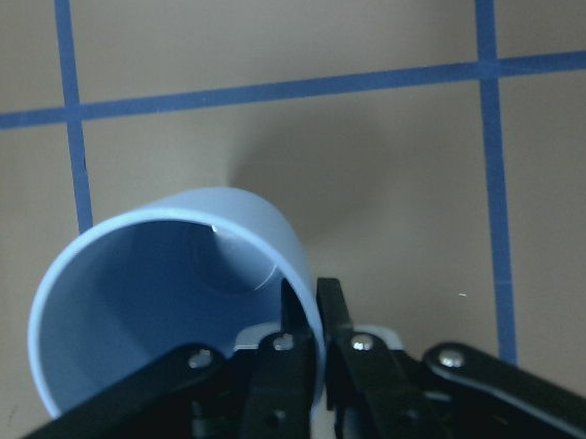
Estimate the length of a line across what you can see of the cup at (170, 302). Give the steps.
Physical size ≈ 7.7 cm
Endpoints: (32, 303), (315, 301)
Size in pixels = √((315 - 32)² + (303 - 301)²) = 283 px
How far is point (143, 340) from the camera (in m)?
0.175
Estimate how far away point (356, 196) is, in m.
0.255
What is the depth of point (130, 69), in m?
0.267
